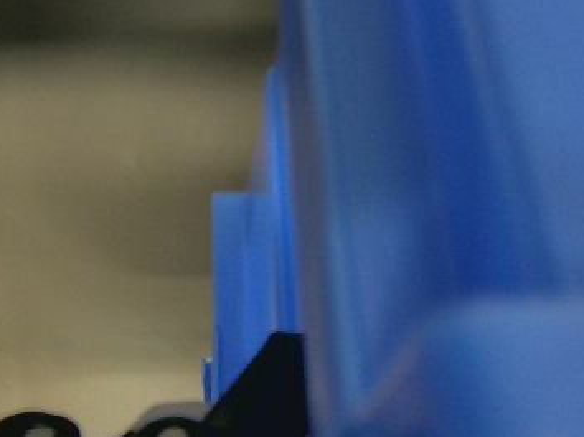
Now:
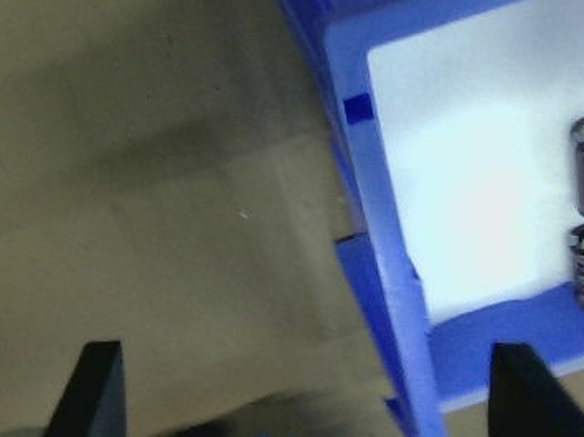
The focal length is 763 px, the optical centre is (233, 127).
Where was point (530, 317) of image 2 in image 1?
out of view
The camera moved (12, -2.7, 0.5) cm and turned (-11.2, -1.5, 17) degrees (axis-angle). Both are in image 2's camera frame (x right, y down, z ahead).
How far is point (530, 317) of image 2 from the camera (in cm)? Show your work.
In image 1: out of view, so can't triangulate
Estimated depth ≈ 47.4 cm
